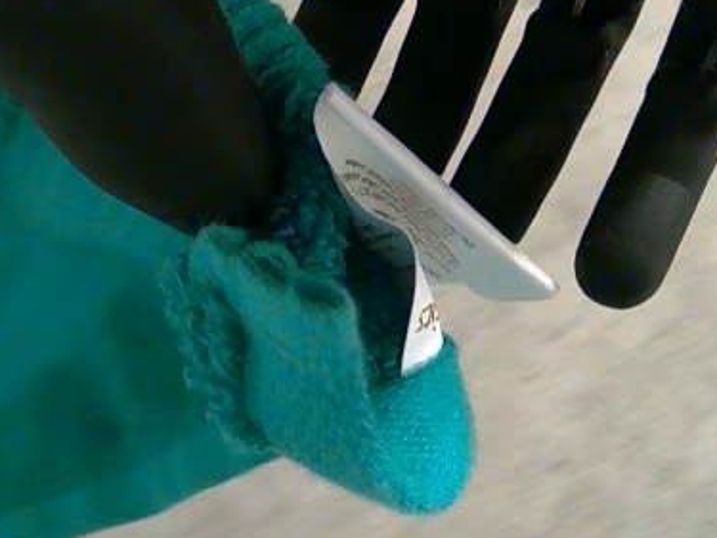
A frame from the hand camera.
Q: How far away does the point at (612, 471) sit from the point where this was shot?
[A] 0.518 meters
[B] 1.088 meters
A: [A] 0.518 meters
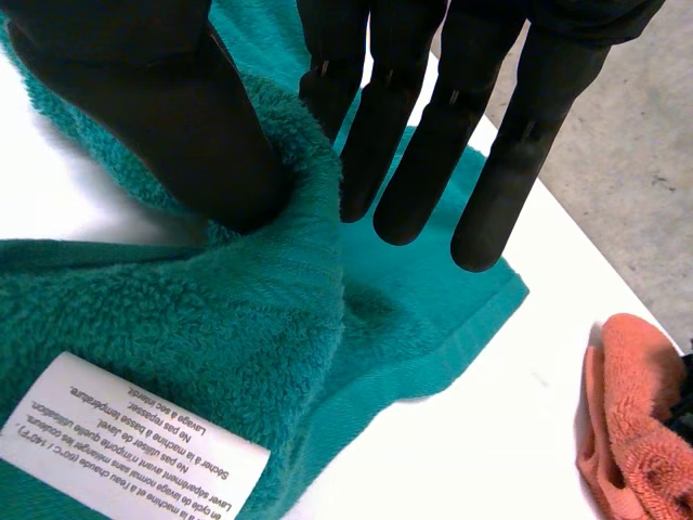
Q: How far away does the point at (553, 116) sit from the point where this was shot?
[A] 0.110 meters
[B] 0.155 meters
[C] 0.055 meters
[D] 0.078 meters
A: [A] 0.110 meters
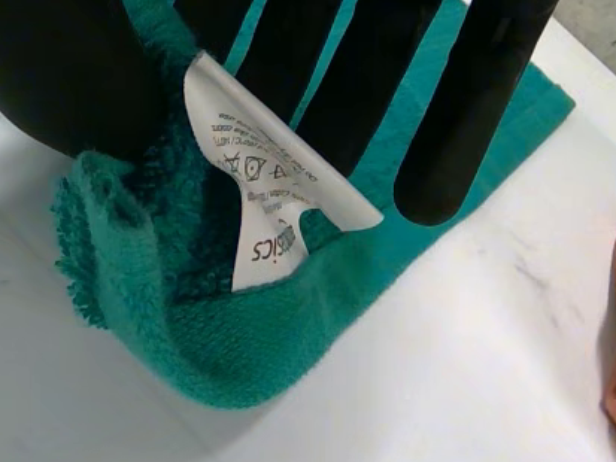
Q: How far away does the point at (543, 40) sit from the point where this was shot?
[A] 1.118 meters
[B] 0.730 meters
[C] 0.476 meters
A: [C] 0.476 meters
